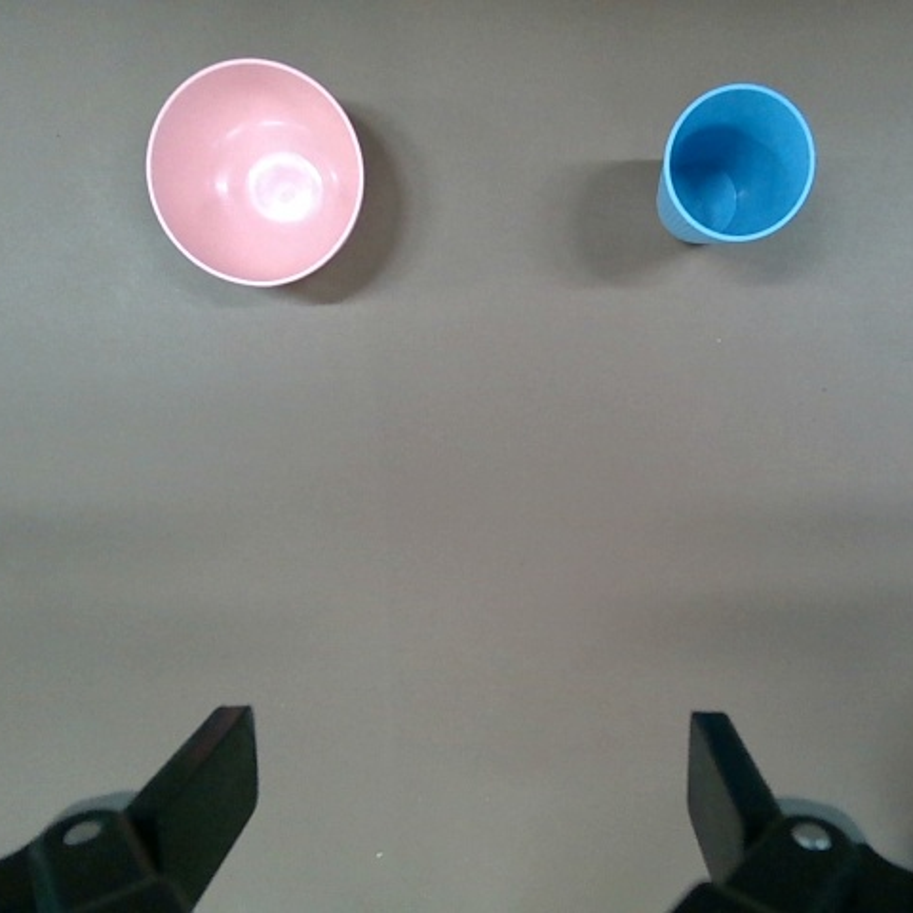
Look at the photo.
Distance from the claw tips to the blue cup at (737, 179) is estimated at 0.434 meters.
